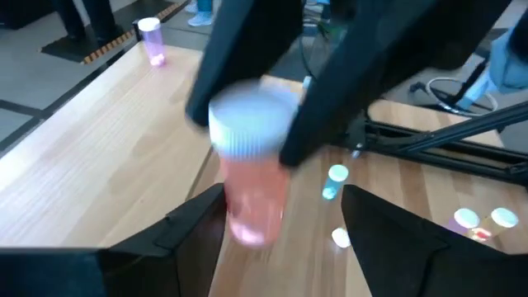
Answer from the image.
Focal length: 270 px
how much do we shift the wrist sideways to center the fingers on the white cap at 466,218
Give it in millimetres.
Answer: right: 263 mm
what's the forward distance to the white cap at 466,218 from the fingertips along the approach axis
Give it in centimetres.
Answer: 21.2 cm
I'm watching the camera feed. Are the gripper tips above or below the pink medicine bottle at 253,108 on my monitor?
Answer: below
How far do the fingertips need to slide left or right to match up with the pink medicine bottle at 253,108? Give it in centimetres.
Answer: left: 1.4 cm
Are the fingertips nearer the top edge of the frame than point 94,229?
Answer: yes
